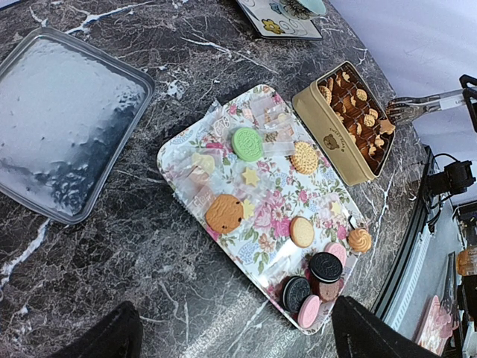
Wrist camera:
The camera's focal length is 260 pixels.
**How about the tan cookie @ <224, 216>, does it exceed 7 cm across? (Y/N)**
N

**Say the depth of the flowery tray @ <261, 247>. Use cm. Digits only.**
28.8

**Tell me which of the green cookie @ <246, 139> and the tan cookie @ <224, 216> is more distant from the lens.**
green cookie

